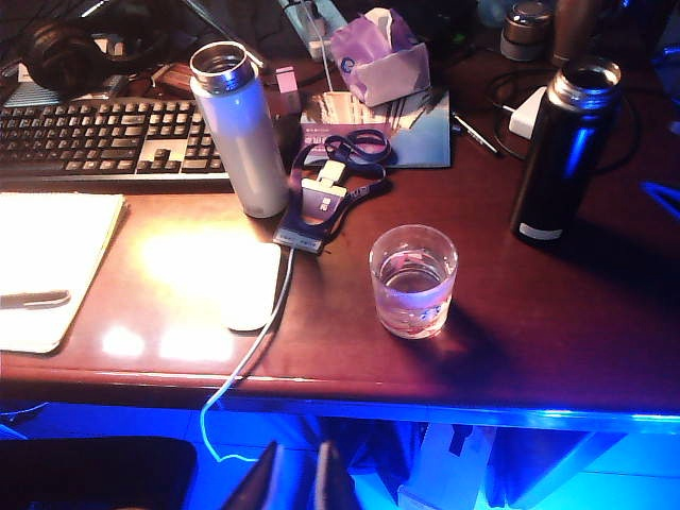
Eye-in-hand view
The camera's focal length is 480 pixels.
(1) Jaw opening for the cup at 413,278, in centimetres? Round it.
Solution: 7 cm.
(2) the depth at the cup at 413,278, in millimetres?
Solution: 468 mm.
